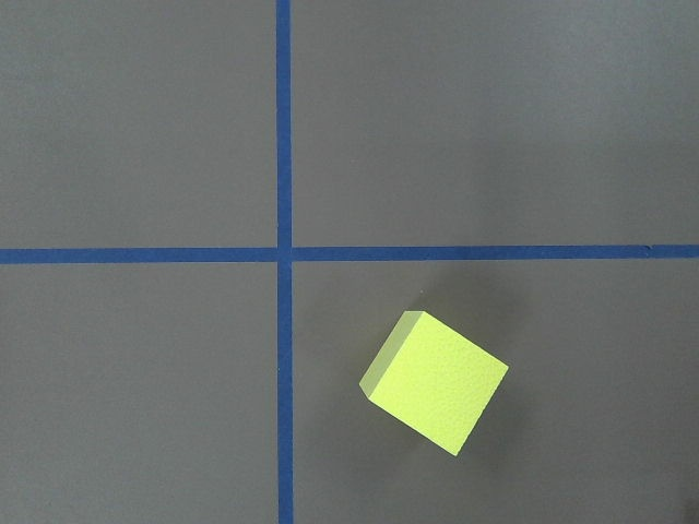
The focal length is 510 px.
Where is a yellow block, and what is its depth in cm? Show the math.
Position in the image: (430, 377)
Opposite edges: (405, 422), (461, 336)
Size in pixels = sqrt((461 - 405)**2 + (422 - 336)**2) = 103 px
Actual size ~ 5.9 cm
Depth = focal length * actual size / size in pixels = 510 * 5.9 / 103 = 29.2 cm
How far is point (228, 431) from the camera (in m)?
0.343
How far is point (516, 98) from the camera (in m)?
0.371
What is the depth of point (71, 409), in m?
0.336
